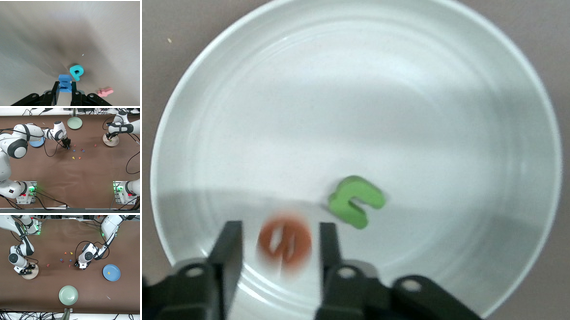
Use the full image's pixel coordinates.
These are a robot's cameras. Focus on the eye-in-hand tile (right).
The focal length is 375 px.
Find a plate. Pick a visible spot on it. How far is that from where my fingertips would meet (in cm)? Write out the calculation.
Where the fingertips would meet: pixel (282, 245), depth ≈ 16.4 cm
Plate: pixel (381, 80), depth ≈ 18.9 cm
Ahead = object depth − fingertip depth = 18.9 − 16.4 = 2.5 cm
Right of the fingertips ≈ 4.8 cm
Down from the fingertips ≈ -7.4 cm
Straight-line distance = √(ahead² + right² + down²) = √(2.5² + 4.8² + (-7.4)²) = 9.2 cm
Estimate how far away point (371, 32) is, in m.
0.179
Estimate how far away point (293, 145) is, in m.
0.195
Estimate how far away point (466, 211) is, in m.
0.203
